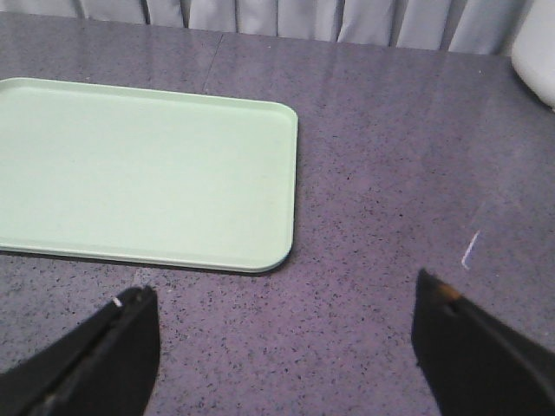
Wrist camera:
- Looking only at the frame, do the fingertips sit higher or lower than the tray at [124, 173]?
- The fingertips are lower in the frame.
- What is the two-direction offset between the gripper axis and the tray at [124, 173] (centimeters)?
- Move the gripper 16 centimeters to the left and 6 centimeters down.
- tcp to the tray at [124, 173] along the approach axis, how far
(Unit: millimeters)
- Around 315 millimeters to go.
